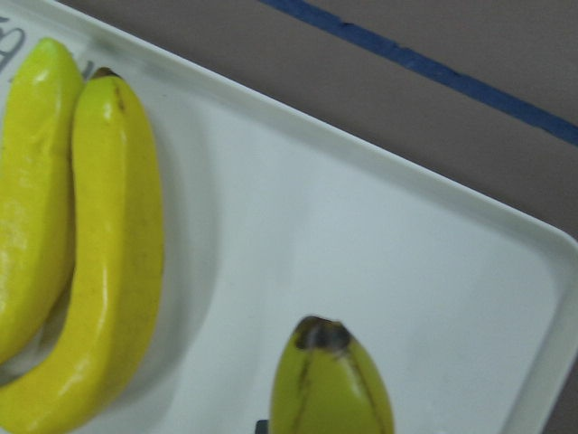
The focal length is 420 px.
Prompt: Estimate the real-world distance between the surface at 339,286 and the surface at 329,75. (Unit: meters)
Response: Straight line: 0.111 m.

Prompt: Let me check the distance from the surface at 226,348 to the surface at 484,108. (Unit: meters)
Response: Best guess: 0.186 m.

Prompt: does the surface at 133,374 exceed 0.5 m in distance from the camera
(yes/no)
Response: No.

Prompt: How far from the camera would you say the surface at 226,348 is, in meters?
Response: The camera is 0.225 m from the surface at 226,348.

